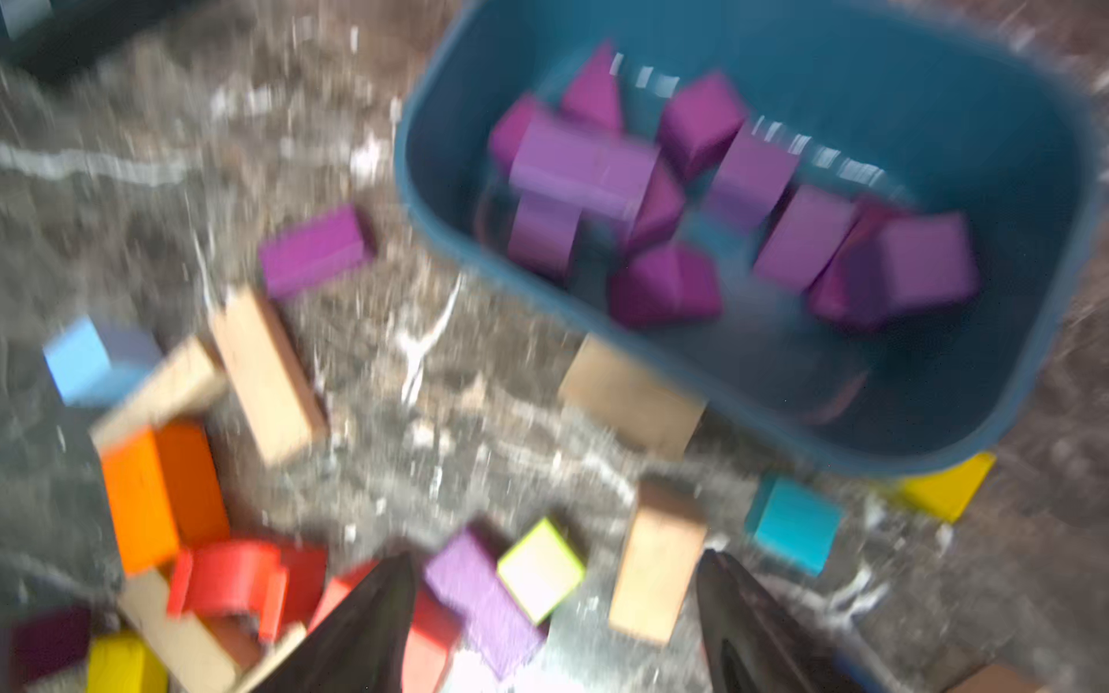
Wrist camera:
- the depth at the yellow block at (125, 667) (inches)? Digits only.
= 7.5
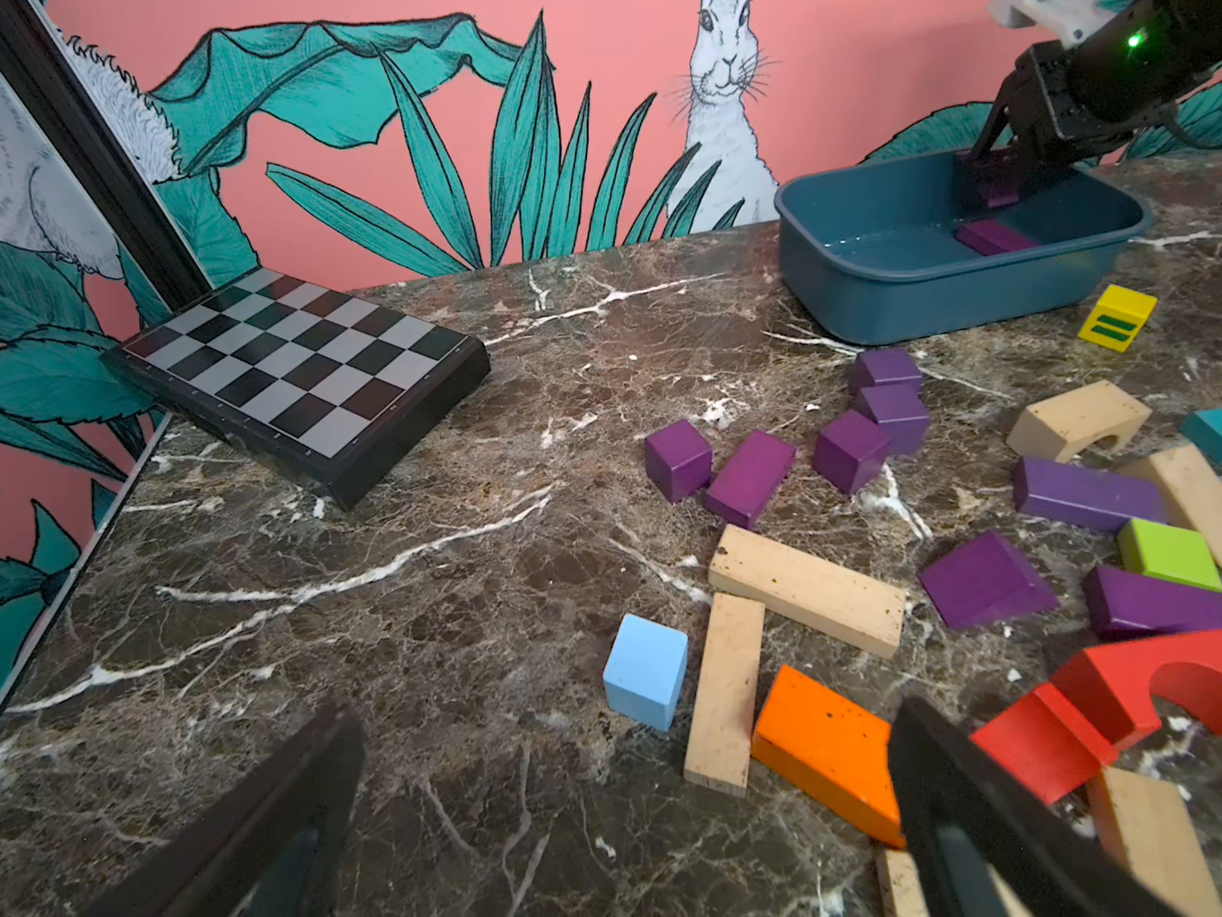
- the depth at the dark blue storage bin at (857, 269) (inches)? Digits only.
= 13.9
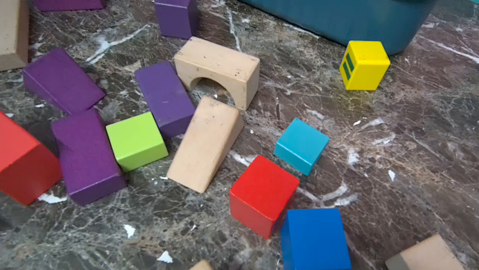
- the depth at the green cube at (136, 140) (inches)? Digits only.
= 6.7
